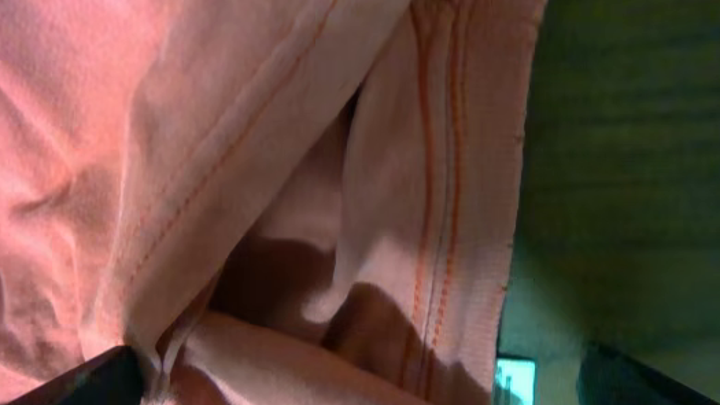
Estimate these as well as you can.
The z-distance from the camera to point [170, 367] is 3.7 inches.
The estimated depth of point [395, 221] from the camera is 3.7 inches.
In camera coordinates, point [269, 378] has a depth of 3.6 inches.
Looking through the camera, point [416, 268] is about 3.7 inches away.
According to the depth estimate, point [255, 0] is 3.5 inches from the camera.
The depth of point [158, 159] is 3.6 inches.
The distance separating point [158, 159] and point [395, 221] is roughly 2.0 inches.
